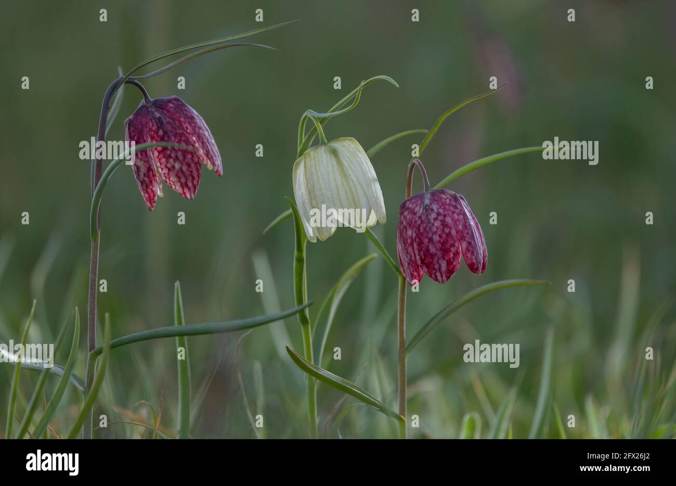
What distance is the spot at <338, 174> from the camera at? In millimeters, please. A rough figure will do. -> 405 mm.
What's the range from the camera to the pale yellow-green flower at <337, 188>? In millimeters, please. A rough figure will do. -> 406 mm.
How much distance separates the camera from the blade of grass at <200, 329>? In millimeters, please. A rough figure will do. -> 373 mm.
